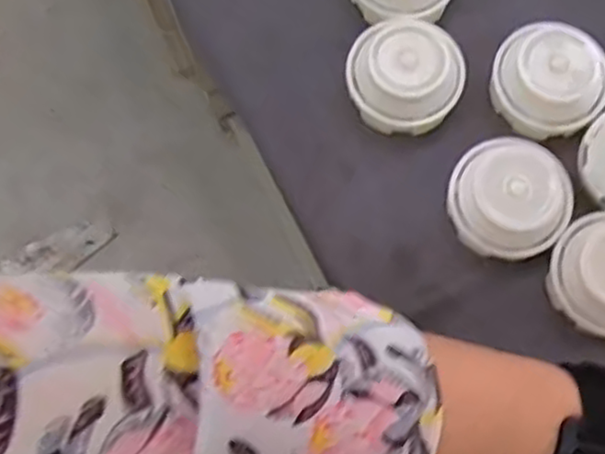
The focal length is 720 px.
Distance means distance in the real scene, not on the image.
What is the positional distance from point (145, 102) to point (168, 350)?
179.2 centimetres

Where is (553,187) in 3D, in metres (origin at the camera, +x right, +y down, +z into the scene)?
(0.134, -0.021, 0.377)

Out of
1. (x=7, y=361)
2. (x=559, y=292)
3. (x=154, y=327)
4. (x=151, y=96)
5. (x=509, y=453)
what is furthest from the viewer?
(x=151, y=96)

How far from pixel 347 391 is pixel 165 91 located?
1.775 metres

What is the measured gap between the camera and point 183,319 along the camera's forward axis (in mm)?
264

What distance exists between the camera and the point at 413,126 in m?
0.423

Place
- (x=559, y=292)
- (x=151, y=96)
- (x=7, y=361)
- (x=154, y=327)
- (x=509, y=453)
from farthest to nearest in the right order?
(x=151, y=96)
(x=559, y=292)
(x=509, y=453)
(x=154, y=327)
(x=7, y=361)

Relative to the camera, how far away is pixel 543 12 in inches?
18.03

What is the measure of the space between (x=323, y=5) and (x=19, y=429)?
36.4 cm

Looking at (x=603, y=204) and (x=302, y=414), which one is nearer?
(x=302, y=414)

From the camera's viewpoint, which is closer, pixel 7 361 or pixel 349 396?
pixel 7 361

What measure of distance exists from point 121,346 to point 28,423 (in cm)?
4.2

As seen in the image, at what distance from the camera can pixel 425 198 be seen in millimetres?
408

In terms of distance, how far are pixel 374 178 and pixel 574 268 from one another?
12.0 cm

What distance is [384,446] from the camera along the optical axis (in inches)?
11.37

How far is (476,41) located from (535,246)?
14.2cm

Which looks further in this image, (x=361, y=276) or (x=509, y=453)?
(x=361, y=276)

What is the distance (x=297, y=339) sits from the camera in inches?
11.03

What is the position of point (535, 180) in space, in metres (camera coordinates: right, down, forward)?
(0.124, -0.025, 0.377)

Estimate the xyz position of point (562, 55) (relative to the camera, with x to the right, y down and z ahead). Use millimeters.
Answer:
(147, -97, 400)

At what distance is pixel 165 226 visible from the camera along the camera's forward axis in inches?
63.02

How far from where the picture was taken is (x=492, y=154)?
15.33 inches

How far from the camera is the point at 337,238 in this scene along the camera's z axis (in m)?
0.410
